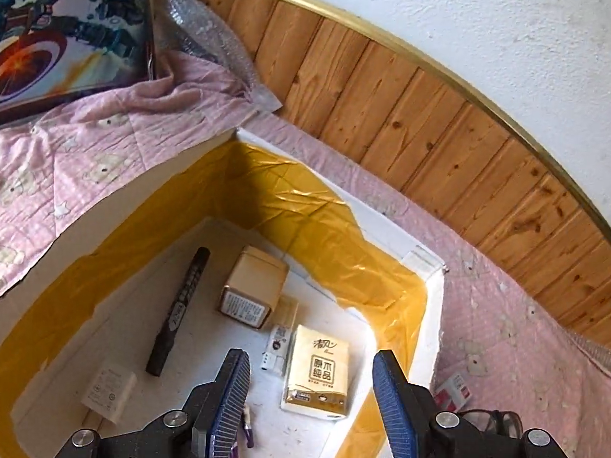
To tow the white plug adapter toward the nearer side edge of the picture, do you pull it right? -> no
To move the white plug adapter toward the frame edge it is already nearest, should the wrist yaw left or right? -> right
